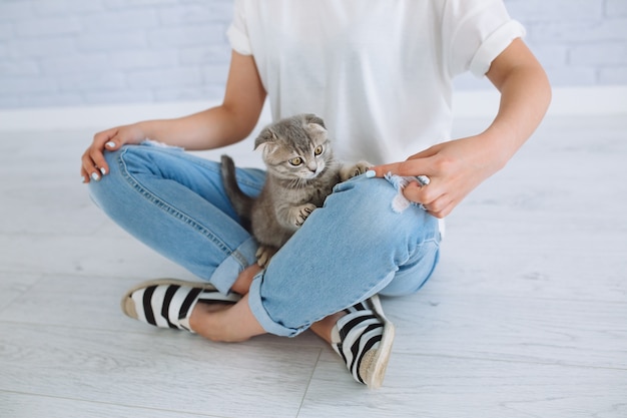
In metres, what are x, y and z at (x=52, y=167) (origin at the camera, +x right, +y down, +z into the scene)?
(-1.08, -0.17, 2.43)

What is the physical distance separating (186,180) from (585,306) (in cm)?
91

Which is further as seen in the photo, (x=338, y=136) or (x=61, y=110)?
(x=61, y=110)

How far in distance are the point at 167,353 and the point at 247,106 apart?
603 millimetres

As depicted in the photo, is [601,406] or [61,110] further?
[61,110]

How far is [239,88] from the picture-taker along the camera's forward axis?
1412 mm

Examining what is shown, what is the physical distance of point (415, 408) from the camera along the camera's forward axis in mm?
1009

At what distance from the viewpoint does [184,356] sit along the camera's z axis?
47.2 inches

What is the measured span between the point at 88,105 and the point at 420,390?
2.44 metres

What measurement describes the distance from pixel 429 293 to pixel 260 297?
441mm

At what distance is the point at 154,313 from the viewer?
1258 millimetres

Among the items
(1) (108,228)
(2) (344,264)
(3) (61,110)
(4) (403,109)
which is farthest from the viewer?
(3) (61,110)

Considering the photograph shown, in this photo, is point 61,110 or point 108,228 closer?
point 108,228

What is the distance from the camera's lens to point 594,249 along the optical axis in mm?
1447

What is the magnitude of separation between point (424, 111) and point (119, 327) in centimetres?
82

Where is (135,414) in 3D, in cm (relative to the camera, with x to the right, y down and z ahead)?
(-32, 37, 105)

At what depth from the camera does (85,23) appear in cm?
275

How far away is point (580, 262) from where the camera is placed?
140 centimetres

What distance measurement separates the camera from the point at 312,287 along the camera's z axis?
1.01m

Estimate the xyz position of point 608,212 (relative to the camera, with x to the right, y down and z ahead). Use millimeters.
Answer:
(815, 8, 1623)

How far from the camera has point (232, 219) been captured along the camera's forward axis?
1350 millimetres

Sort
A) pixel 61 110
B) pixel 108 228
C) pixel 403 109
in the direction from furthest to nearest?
pixel 61 110 → pixel 108 228 → pixel 403 109

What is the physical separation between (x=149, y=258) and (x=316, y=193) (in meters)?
0.67
